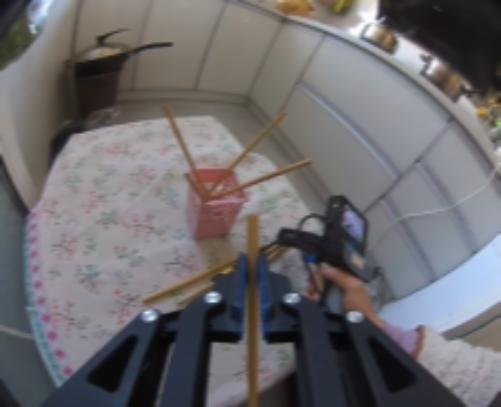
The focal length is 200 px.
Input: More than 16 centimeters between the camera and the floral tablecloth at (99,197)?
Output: Yep.
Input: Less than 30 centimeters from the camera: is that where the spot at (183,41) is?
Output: Nope.
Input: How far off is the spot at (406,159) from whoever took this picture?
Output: 58.2 centimeters.
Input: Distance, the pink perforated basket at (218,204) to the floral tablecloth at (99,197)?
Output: 24.2 centimeters.
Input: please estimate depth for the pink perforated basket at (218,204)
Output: 27.7 centimeters.
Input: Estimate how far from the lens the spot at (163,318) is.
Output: 6.3 centimeters.
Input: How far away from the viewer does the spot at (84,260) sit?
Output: 23.2 centimeters.
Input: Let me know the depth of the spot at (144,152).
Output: 40.7 centimeters.
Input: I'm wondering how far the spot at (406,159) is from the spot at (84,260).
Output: 94.7 centimeters.
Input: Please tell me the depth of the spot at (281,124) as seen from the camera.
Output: 112.6 centimeters.
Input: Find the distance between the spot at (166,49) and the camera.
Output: 80.3 centimeters.
